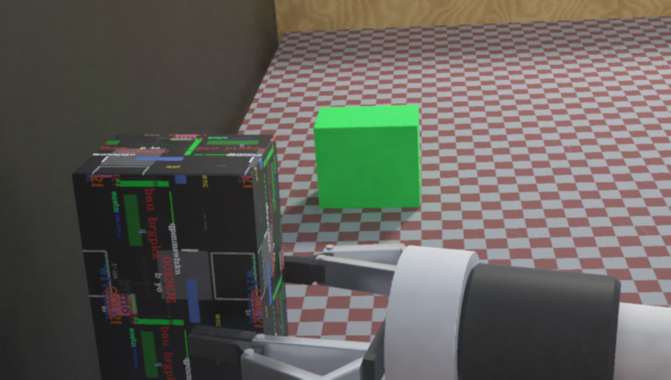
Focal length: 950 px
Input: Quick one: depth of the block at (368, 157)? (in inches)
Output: 32.6 inches.
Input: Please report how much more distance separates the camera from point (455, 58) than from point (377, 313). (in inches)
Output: 21.3 inches.
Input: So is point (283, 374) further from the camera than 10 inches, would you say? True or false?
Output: True.
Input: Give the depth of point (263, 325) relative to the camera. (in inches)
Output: 19.9 inches.
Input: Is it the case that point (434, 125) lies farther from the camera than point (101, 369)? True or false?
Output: True.
